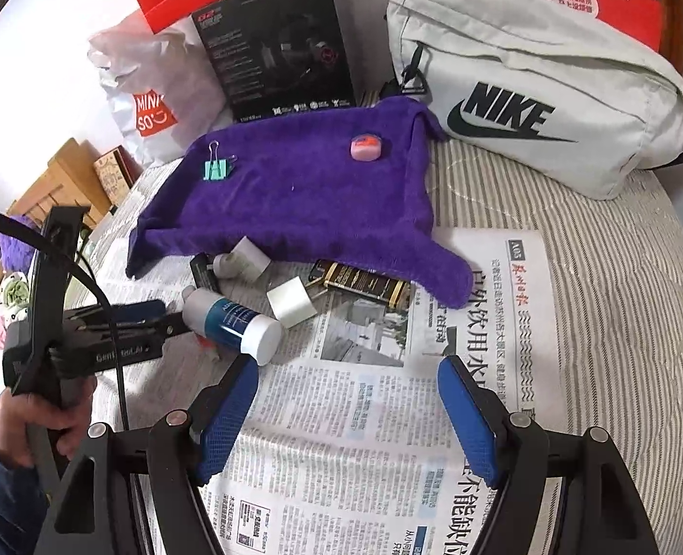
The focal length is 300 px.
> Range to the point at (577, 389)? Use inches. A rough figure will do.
About 6 inches.
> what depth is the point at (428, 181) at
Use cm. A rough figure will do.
Maybe 29 centimetres.
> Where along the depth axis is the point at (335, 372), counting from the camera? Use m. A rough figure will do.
It's about 0.20 metres away.
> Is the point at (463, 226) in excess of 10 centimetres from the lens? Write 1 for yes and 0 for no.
1
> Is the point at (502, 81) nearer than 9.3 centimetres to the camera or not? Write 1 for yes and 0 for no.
0
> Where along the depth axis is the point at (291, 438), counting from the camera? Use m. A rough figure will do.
It's about 0.18 metres away.
